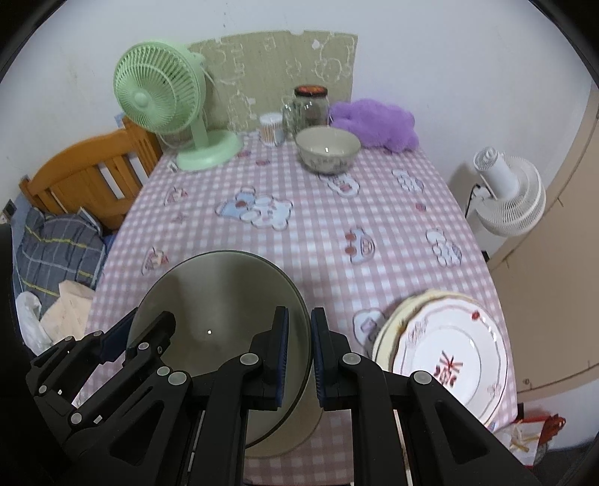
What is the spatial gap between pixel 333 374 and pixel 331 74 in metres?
0.60

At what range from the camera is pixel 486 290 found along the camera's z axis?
11.46 inches

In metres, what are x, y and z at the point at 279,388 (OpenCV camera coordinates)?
(-0.006, 0.045, 0.069)

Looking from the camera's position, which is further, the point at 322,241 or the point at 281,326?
the point at 322,241

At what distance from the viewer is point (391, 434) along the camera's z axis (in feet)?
0.14

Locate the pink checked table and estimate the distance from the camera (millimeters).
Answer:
(337, 232), 356 millimeters

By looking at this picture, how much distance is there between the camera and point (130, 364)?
82 millimetres

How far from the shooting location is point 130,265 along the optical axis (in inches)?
12.71

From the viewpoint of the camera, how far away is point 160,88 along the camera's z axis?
250 mm

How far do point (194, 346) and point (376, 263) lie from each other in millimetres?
264

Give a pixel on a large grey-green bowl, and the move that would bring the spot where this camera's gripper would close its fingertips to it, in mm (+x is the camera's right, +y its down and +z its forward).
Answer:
(221, 295), offset (-56, -8, 29)

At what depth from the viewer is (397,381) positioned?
0.07 m

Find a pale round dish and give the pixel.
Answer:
(303, 423)

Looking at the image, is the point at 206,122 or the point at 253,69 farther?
the point at 206,122

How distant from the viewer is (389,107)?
17.40 inches

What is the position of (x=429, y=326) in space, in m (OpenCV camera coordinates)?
(0.156, 0.083, 0.232)

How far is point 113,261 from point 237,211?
25.9 centimetres

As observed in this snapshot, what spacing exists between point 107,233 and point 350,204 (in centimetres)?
103.8

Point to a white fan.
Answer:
[509,194]

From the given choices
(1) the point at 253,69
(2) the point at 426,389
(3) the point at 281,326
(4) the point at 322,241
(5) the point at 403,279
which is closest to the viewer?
(2) the point at 426,389

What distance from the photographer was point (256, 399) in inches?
2.55

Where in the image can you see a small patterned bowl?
(328, 150)
